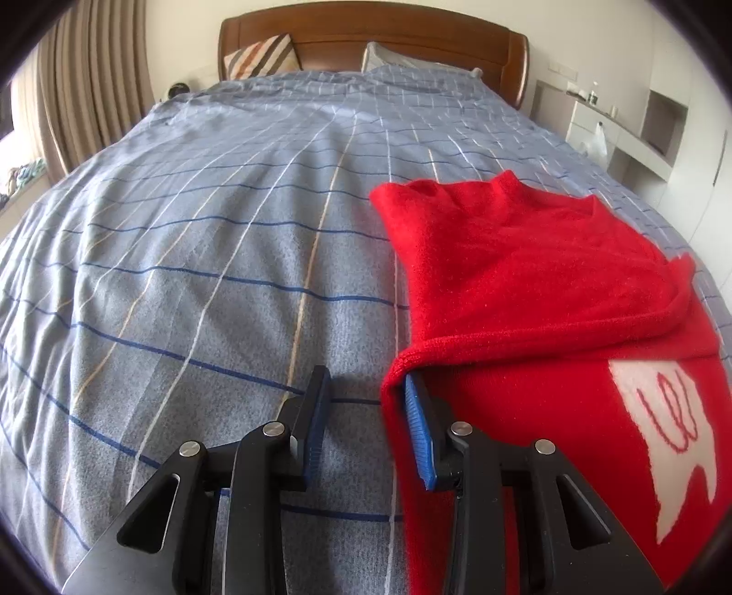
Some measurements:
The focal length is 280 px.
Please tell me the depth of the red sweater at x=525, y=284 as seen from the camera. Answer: Roughly 0.131 meters from the viewpoint.
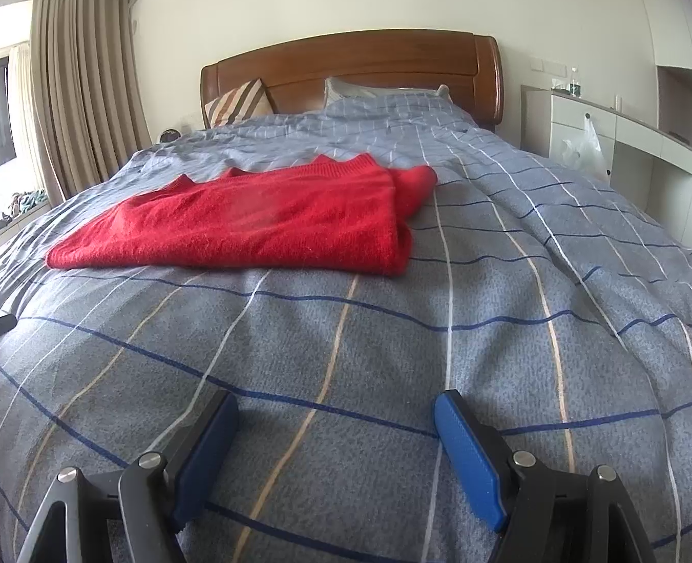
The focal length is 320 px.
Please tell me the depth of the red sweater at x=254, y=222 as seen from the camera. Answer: Roughly 0.190 meters from the viewpoint.
